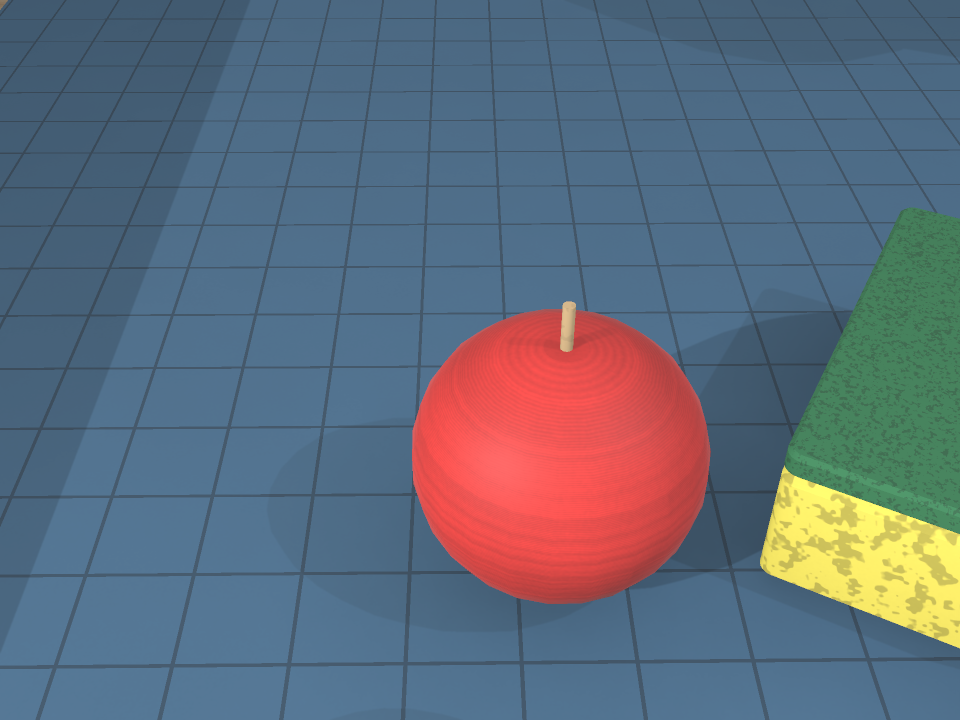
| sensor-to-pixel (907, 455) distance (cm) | 21.9 |
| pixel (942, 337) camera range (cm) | 24.8 |
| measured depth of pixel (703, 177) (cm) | 37.6 |
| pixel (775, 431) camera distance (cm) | 27.8 |
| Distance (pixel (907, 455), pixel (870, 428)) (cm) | 0.9 |
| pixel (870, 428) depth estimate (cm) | 22.5 |
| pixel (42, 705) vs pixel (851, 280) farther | pixel (851, 280) |
